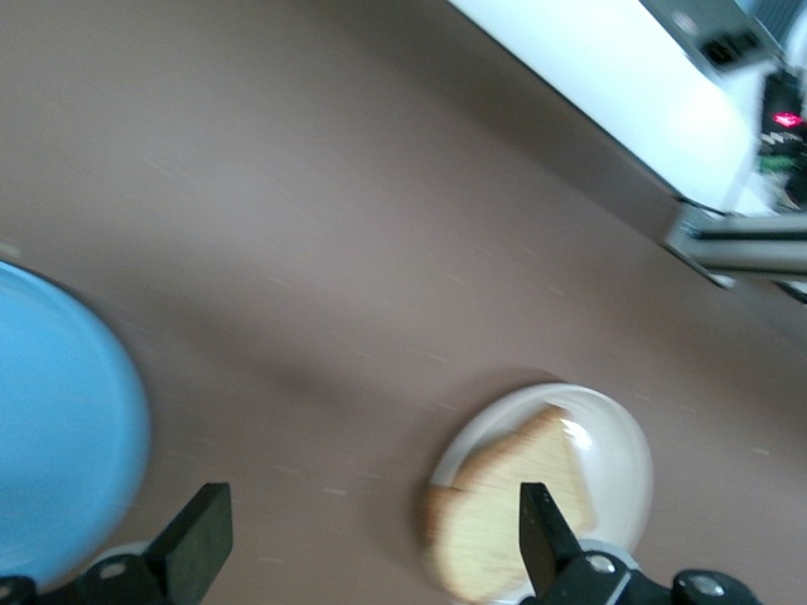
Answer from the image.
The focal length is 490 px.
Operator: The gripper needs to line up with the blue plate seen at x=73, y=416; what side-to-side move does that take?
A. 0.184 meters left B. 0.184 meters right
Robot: A.
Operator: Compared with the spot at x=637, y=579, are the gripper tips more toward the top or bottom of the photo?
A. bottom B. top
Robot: B.
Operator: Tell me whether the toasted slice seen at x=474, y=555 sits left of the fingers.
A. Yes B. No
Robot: B.
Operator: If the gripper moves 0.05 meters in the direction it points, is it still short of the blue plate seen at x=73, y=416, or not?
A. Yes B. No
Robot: A.
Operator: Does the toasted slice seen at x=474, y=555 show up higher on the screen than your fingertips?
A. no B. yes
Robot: A.
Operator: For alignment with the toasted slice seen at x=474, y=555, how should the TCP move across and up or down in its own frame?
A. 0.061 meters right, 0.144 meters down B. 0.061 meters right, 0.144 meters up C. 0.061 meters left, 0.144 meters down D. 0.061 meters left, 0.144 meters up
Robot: A.
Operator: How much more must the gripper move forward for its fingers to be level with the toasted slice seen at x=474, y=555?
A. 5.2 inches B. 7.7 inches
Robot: B.
